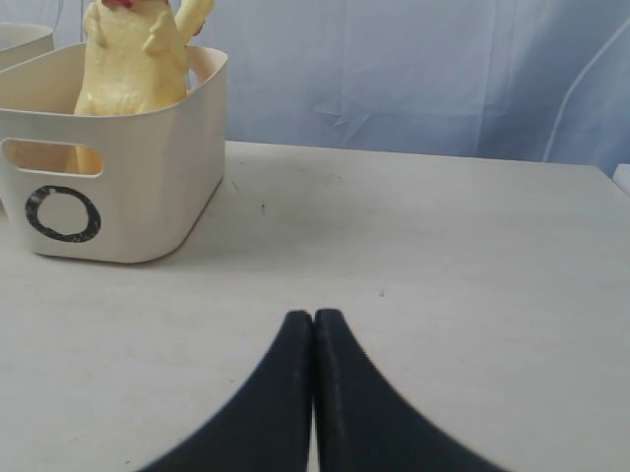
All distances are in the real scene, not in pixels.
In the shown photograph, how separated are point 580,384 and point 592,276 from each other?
14.2 cm

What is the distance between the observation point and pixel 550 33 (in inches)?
26.49

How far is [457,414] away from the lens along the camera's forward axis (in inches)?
12.56

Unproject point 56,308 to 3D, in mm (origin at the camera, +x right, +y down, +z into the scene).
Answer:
(-202, 74, 385)

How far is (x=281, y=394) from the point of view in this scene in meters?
0.079

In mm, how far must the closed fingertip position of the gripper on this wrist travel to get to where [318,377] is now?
24

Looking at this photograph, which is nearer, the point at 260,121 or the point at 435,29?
the point at 435,29

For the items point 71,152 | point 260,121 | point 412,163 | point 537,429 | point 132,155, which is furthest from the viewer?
point 260,121

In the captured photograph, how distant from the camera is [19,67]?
0.454 metres

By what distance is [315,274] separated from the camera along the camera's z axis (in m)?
0.439

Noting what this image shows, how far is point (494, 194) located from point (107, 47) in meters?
0.442

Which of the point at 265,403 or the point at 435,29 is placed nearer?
the point at 265,403

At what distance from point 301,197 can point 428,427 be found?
0.494 meters

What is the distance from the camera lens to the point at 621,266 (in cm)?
46.6

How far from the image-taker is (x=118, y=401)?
12.38 inches

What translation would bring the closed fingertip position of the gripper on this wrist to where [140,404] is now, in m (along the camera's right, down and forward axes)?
(-0.111, 0.090, 0.194)

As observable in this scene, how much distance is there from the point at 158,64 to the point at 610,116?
2.125 ft

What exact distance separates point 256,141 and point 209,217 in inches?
13.19

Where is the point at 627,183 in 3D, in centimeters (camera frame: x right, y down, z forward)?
(39.1, -3.9, 61.1)

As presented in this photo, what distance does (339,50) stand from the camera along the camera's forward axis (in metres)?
0.724

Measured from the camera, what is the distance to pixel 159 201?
0.412 metres

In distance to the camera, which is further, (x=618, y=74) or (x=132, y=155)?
(x=618, y=74)

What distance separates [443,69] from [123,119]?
51.1 cm

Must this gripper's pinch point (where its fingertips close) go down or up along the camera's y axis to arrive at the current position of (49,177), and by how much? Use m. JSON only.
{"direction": "up", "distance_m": 0.061}

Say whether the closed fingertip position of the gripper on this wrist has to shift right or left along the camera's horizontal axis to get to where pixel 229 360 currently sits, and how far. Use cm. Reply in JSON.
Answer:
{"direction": "left", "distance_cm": 6.0}

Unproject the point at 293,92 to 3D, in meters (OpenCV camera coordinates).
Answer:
(-0.032, -0.193, 0.768)

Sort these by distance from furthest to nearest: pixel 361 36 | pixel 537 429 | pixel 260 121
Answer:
pixel 260 121 > pixel 361 36 > pixel 537 429
